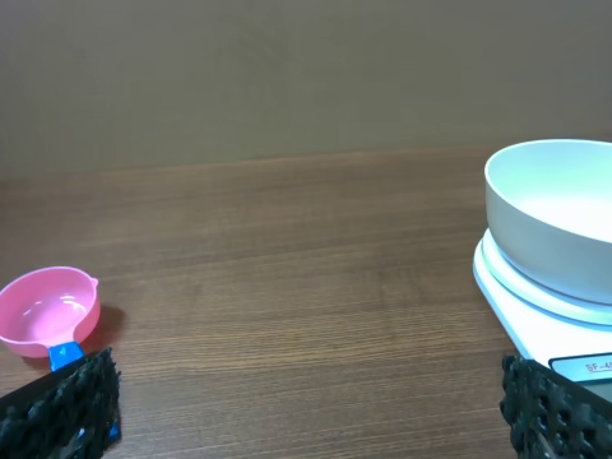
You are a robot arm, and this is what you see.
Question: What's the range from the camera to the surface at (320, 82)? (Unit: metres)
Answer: About 0.567 m

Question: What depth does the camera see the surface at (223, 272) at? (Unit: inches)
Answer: About 15.7 in

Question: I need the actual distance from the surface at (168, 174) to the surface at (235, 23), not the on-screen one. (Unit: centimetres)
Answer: About 21.9 cm

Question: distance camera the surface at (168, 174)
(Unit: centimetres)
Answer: About 58.8 cm

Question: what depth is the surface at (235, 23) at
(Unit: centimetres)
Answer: About 52.3 cm

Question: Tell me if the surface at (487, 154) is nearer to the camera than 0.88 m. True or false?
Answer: True

